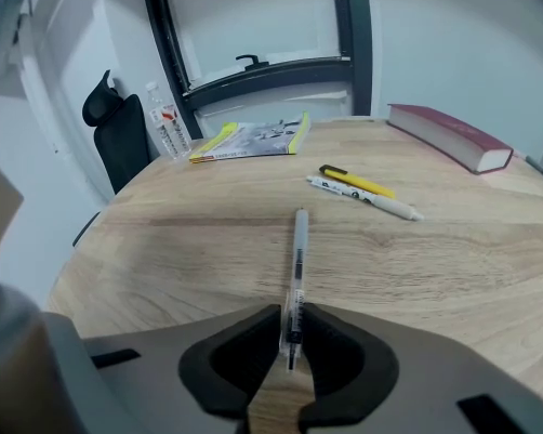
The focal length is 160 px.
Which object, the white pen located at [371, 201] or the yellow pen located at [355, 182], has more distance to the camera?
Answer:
The yellow pen
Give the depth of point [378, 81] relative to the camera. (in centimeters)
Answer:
53.3 centimeters
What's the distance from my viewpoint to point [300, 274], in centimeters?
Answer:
12.2 centimeters
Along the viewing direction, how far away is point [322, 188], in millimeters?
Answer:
197 millimeters
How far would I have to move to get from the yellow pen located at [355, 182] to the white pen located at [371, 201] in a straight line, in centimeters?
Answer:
3.8 centimeters
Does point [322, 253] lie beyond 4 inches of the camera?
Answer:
Yes
